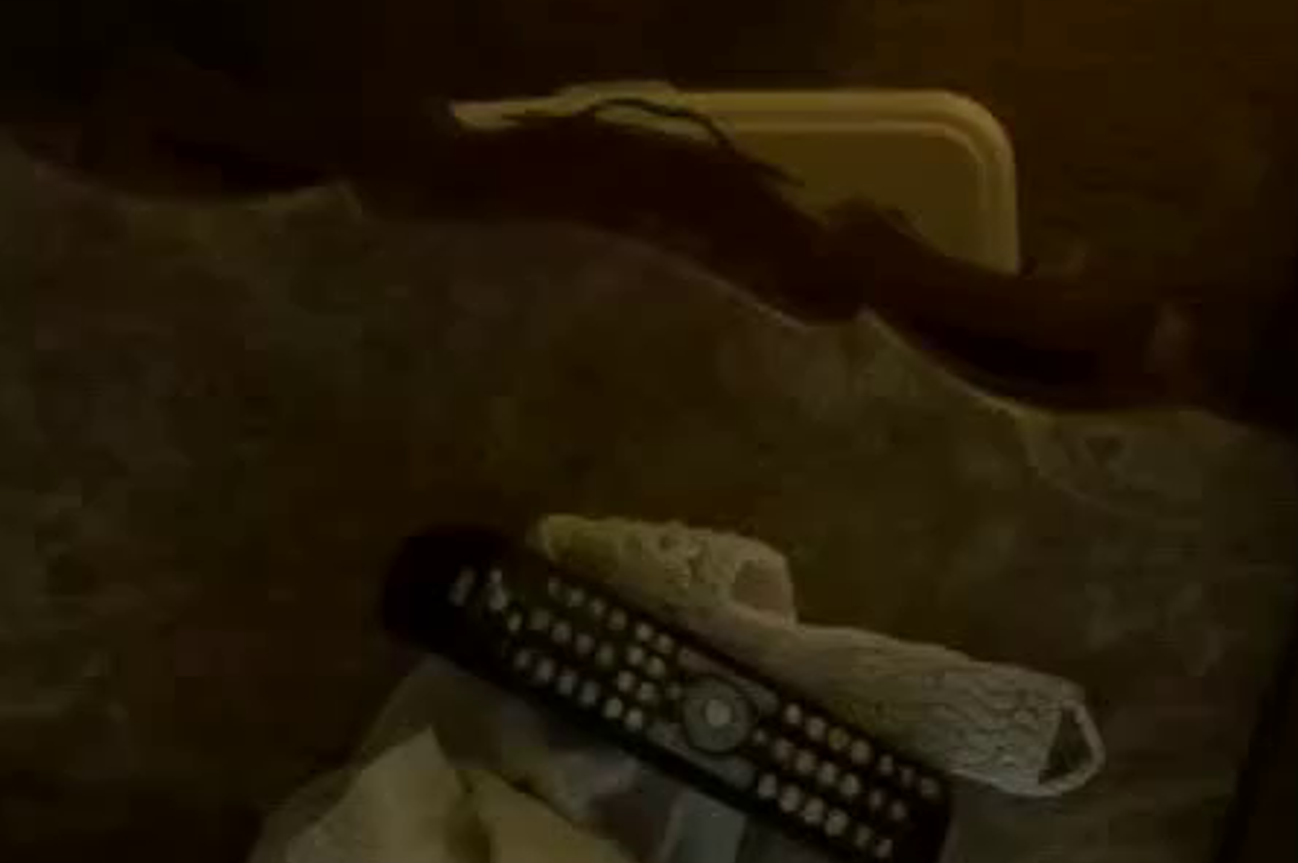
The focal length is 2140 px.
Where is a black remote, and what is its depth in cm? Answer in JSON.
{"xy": [500, 607], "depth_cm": 70.8}
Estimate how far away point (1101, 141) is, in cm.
125.0
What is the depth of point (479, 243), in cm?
71.8
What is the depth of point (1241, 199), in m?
1.261
